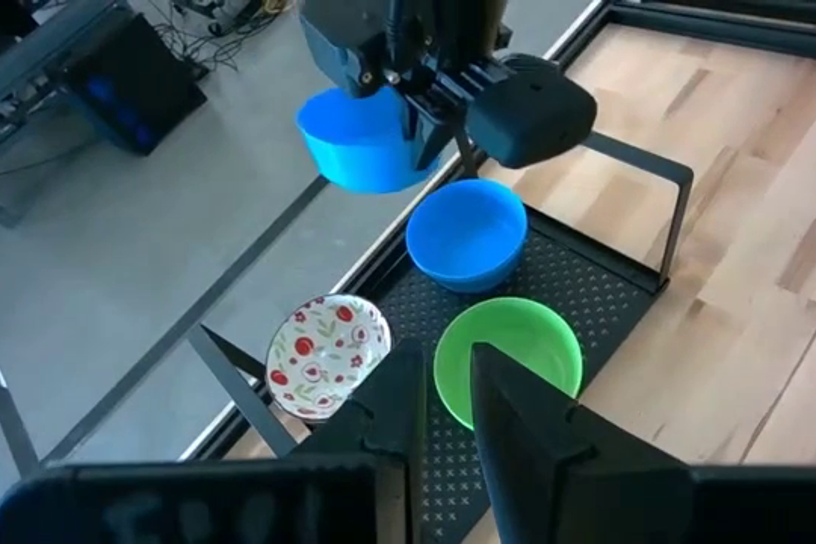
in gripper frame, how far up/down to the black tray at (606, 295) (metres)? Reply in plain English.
In gripper coordinates, the vertical correction needed to align with the black tray at (606, 295) is 0.116 m down.

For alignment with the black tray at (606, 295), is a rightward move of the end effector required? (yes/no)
Yes

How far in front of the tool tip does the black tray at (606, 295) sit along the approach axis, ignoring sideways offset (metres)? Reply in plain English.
Projected onto the approach axis, the distance from the fingertips to the black tray at (606, 295) comes to 0.326 m.

